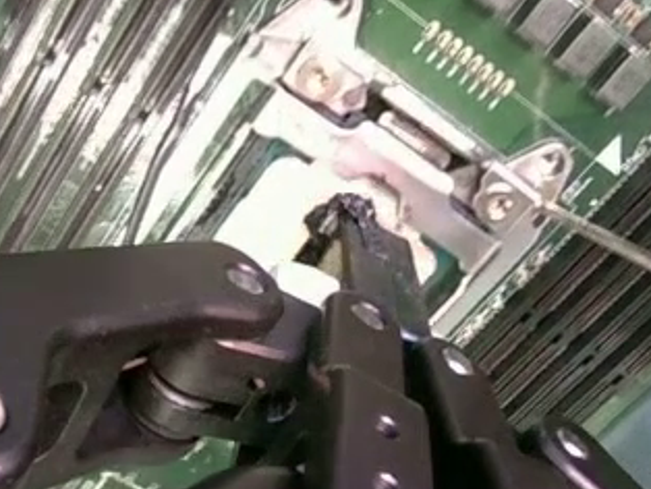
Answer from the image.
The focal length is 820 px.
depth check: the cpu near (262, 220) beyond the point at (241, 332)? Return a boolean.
true

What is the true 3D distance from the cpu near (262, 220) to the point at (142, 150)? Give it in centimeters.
Roughly 2.9cm.

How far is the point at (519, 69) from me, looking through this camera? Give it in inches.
About 6.7in from the camera.

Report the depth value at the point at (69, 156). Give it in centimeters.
Somewhere near 17.1cm.

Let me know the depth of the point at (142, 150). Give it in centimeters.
About 17.2cm.

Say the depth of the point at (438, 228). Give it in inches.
About 6.9in from the camera.

